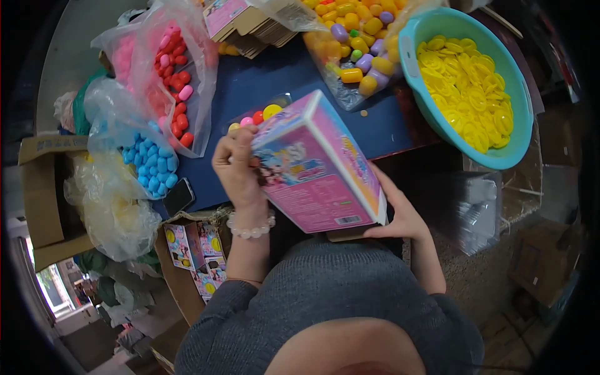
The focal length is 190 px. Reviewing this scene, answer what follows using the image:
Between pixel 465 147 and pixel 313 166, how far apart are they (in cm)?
25.5

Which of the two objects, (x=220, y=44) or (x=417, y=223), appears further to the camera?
(x=220, y=44)

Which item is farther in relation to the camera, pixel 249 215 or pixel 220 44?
pixel 220 44

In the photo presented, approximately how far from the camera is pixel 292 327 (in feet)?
0.576

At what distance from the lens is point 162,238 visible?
57.0 cm

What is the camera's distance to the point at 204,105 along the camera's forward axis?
1.349ft

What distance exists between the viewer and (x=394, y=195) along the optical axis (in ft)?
0.927

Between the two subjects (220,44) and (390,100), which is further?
(220,44)

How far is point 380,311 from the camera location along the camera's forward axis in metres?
0.182

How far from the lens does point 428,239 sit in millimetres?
275

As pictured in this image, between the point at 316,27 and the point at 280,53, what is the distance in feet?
0.475

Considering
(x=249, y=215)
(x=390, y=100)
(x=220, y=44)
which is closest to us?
(x=249, y=215)

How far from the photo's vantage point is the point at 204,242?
0.633 metres

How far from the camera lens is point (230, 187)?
0.238 metres

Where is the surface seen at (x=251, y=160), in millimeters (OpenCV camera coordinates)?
(-56, -24, 225)

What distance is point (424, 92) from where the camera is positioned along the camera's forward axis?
227 mm

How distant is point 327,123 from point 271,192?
4.84 inches

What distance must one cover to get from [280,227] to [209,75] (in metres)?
0.447

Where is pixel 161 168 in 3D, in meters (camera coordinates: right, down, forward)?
(-0.405, -0.037, 0.468)

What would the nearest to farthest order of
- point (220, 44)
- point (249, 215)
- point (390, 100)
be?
point (249, 215) < point (390, 100) < point (220, 44)

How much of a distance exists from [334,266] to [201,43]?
55.1cm

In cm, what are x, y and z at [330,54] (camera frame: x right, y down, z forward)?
(6.5, -25.7, 32.9)

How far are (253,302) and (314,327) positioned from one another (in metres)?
0.097
